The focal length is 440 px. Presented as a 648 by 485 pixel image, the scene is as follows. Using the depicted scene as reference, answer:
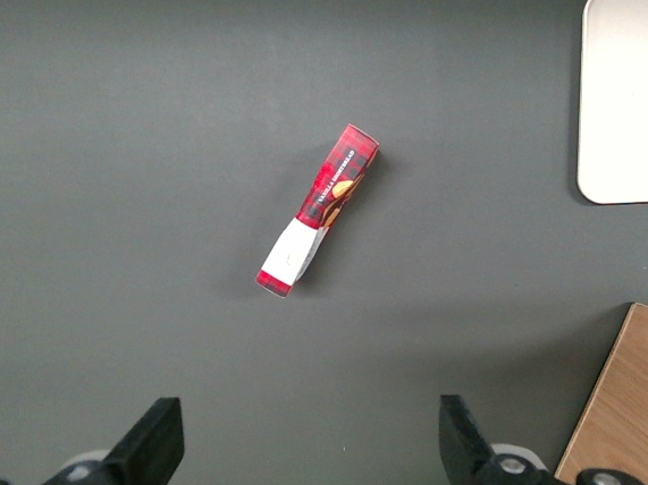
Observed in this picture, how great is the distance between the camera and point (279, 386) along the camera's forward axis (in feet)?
2.072

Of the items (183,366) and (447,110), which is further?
(183,366)

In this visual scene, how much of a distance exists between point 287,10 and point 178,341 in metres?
0.473

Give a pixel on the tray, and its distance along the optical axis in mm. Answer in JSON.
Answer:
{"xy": [642, 95], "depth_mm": 542}

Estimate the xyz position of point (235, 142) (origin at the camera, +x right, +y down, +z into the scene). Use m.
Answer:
(-0.117, -0.133, 0.596)

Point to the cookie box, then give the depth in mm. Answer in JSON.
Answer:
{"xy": [321, 206], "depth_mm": 496}

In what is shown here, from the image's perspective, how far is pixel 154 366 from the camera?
2.115ft

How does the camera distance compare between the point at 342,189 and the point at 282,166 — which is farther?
the point at 282,166

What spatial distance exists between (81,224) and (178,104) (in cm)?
21.9

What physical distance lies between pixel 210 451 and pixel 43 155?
0.485 m

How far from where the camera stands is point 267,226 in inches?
23.87

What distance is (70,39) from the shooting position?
599 millimetres

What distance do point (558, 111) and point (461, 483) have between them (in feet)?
1.849

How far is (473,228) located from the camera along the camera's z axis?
581 millimetres

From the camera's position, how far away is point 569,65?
54.7 centimetres

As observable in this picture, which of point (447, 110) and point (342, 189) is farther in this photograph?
point (447, 110)

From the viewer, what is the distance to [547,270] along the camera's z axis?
0.578 meters

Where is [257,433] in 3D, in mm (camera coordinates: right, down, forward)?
(-99, 283, 643)

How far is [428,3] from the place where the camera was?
55.4 centimetres
